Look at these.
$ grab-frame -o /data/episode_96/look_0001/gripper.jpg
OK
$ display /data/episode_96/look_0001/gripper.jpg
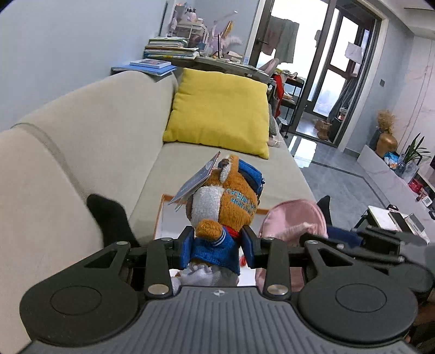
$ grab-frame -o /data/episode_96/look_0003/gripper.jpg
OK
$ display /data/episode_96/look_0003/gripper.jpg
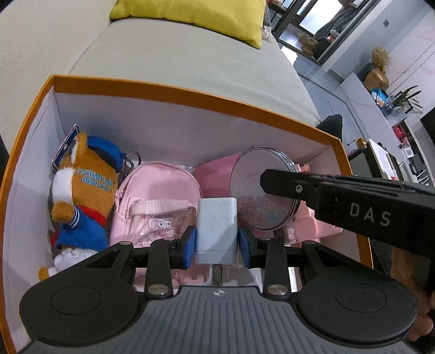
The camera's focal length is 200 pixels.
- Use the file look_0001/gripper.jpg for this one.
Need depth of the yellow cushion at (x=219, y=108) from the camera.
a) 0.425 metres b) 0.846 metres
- b
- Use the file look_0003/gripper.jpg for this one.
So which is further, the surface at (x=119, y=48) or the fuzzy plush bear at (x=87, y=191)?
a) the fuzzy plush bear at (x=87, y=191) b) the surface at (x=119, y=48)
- b
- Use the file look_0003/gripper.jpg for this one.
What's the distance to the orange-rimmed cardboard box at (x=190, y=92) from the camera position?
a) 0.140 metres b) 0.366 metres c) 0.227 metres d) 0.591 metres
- a
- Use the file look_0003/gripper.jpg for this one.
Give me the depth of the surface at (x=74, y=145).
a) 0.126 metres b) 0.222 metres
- a
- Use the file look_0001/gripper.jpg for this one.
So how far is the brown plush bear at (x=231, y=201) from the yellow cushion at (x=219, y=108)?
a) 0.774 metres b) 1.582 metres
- a
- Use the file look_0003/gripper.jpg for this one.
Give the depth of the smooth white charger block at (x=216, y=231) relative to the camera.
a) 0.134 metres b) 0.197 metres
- a
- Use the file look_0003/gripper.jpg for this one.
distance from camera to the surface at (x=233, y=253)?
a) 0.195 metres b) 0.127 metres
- b
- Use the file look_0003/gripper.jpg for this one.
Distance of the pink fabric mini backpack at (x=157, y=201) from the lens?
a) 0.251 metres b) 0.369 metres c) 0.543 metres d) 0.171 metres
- d
